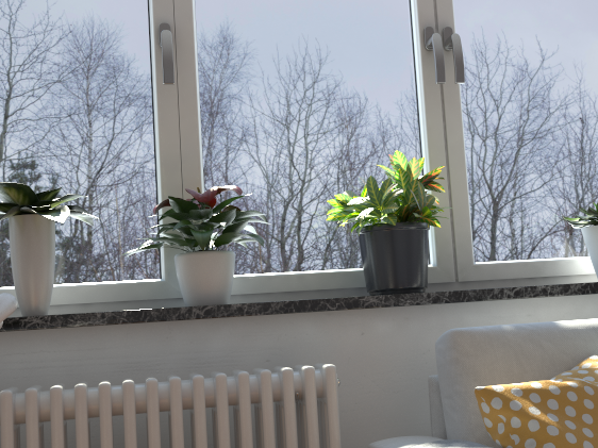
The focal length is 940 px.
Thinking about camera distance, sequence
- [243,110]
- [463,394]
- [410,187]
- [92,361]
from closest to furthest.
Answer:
1. [463,394]
2. [92,361]
3. [410,187]
4. [243,110]

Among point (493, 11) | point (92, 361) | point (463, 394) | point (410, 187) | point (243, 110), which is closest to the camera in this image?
point (463, 394)

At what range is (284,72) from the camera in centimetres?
268

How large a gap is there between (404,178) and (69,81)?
0.93 meters

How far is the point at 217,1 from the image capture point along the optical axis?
2.67 m

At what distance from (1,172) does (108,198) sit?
0.90ft

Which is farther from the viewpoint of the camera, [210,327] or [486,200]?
[486,200]

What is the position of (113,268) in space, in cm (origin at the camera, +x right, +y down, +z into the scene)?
(-49, 12, 253)

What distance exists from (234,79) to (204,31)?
16cm

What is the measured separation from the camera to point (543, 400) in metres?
1.77

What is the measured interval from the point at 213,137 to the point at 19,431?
0.94m

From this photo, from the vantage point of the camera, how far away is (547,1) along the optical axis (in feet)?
9.40

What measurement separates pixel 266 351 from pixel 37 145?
828mm

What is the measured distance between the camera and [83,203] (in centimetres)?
254

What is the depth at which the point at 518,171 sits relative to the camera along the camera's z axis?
2.78 meters

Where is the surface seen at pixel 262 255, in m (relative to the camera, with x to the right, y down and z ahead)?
(-0.10, 0.09, 2.61)

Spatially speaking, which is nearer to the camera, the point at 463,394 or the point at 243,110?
the point at 463,394

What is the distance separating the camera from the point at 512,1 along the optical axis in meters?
2.84

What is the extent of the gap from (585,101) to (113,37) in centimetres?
141

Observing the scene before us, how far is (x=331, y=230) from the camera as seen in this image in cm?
265

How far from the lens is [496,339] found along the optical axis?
2.09 meters

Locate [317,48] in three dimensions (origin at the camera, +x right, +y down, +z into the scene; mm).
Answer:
(54, -504, 2709)

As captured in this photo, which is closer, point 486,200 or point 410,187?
point 410,187
